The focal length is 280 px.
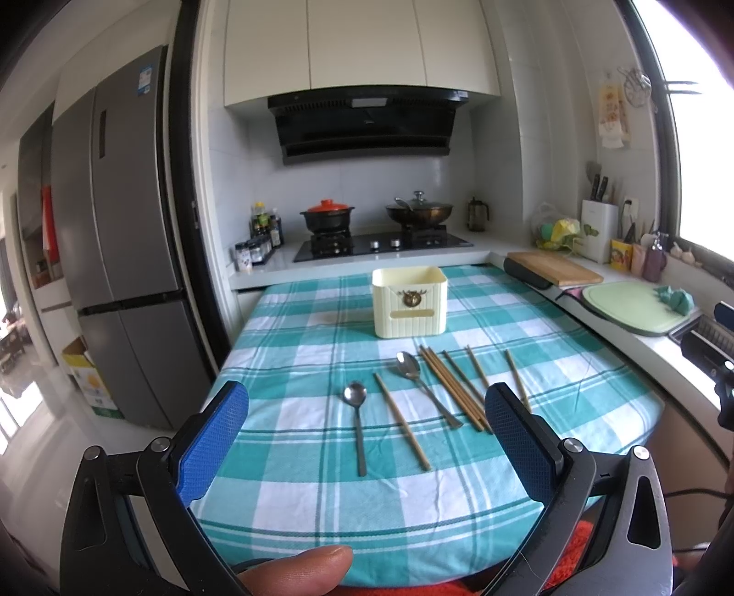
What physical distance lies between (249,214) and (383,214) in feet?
2.364

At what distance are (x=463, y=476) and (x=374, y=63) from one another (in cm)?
136.2

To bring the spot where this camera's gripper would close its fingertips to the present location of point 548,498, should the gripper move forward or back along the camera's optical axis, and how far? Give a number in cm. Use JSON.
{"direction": "back", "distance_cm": 7.6}

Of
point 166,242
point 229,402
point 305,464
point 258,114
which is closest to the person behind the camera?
point 229,402

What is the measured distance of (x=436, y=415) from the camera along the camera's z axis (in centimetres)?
40.0

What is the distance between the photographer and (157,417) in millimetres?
1148

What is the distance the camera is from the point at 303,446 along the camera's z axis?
1.189 ft

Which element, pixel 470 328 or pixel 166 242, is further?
pixel 166 242

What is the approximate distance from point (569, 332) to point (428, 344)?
364mm

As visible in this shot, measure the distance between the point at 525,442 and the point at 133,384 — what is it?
5.351 ft

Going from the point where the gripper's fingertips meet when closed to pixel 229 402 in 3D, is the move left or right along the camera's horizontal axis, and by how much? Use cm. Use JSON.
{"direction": "left", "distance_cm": 5.0}

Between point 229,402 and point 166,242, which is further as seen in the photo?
point 166,242

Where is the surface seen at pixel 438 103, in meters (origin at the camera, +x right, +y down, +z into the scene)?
(0.342, -0.922, 1.036)

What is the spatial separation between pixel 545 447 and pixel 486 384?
0.425 m

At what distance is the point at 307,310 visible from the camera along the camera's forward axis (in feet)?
2.630

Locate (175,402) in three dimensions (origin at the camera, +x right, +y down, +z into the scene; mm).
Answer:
(-927, 486, 1108)

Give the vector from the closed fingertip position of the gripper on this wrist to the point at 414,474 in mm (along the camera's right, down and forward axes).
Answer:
(63, 180, 175)

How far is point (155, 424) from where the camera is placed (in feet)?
3.838

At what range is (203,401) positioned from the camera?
1.113 meters

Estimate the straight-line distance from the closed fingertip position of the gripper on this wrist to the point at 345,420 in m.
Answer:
0.315

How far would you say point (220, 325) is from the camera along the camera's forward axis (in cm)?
97.8

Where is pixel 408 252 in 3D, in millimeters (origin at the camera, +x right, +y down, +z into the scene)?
(172, -196, 1077)

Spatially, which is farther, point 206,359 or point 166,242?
point 206,359

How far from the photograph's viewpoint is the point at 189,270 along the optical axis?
0.883 metres

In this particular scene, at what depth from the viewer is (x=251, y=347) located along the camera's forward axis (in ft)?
2.043

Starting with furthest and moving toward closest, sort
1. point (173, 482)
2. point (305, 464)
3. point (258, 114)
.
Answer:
1. point (258, 114)
2. point (305, 464)
3. point (173, 482)

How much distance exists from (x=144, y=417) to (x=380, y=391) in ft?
5.018
